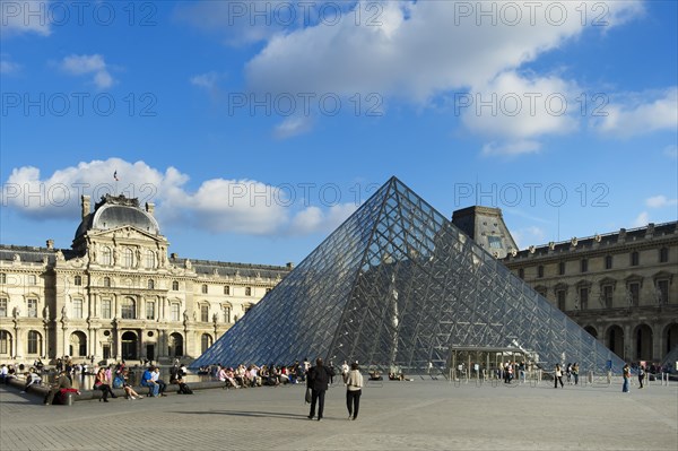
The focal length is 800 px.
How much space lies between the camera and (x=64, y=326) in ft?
225

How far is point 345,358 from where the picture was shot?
27984 mm

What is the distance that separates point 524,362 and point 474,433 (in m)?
18.3

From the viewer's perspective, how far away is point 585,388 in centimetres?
2661

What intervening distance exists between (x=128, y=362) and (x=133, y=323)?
14.5 feet

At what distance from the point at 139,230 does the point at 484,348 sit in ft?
166

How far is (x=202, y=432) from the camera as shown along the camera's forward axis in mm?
12547

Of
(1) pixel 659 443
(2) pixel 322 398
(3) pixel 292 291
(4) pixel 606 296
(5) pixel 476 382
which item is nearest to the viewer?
(1) pixel 659 443

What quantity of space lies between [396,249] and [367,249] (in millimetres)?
1250

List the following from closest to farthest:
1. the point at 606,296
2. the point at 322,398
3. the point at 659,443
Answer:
1. the point at 659,443
2. the point at 322,398
3. the point at 606,296

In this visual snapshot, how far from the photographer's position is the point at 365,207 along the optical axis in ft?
121

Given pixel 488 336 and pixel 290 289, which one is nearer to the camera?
pixel 488 336

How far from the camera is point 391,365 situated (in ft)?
91.3

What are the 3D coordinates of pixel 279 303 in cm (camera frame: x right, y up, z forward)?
(-257, -338, 3456)

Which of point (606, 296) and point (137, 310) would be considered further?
point (137, 310)

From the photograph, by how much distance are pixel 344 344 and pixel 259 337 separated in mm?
5943

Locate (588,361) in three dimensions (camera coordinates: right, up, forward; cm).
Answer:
(977, -532, 3130)

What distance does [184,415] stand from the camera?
15594mm

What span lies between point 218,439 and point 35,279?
2475 inches

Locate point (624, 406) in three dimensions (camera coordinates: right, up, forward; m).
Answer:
(6.72, -4.26, 18.78)

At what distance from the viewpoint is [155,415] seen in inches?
617

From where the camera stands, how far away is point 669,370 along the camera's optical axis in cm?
4175

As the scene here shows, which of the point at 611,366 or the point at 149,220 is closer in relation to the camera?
the point at 611,366
